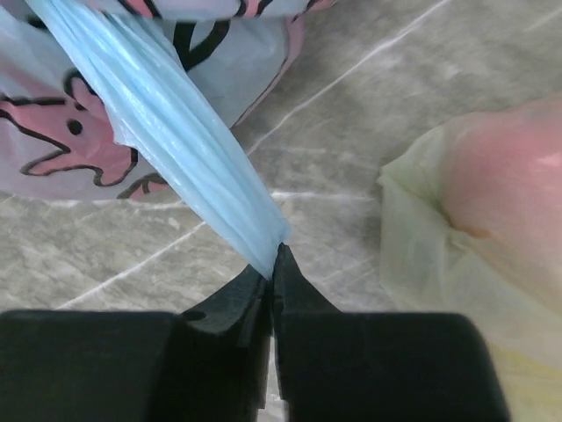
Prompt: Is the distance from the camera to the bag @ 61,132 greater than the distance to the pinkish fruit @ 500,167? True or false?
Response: false

